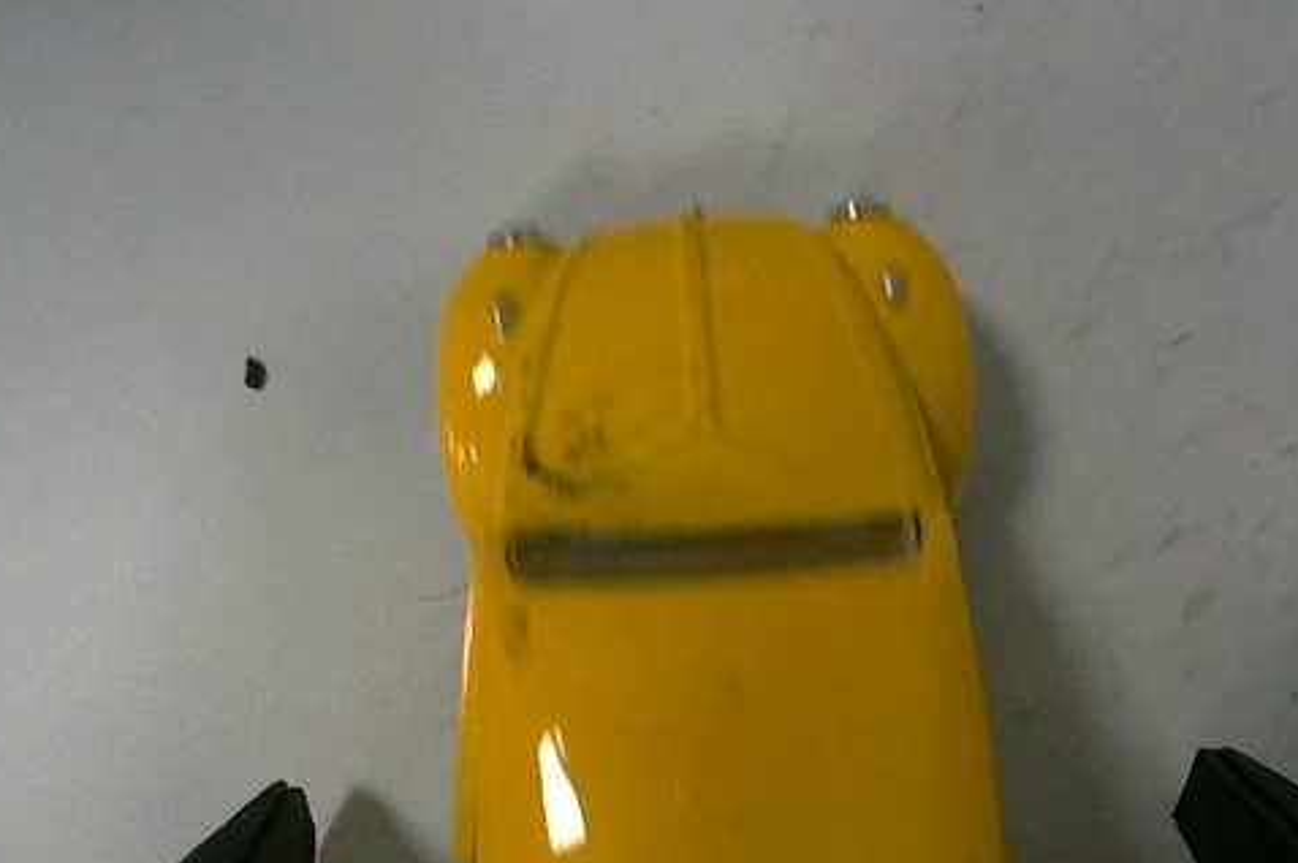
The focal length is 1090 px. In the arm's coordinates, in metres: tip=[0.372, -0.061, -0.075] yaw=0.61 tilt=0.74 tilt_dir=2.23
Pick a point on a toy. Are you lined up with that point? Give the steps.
Toy: pixel (723, 677)
Going straight down, the gripper lands at: (699, 795)
Error right in the picture ≈ 0.000 m
Error up in the picture ≈ 0.009 m
Picture right, in the arm's axes = (cos(yaw), sin(yaw)) = (cos(0.61), sin(0.61)) = (0.820, 0.573)
Picture up, in the arm's axes = (-sin(yaw), cos(yaw)) = (-0.573, 0.820)
Move = error right · picture right + error up · picture up = 0.000 · (0.820, 0.573) + 0.009 · (-0.573, 0.820) = (-0.005, 0.007) m
Target = tip + move = (0.372, -0.061) + (-0.005, 0.007) = (0.367, -0.054) m
Distance to move = √((-0.005)² + 0.007²) = 0.009 m
Lined up (within 0.02 m)? 0.009 < 0.02, so yes
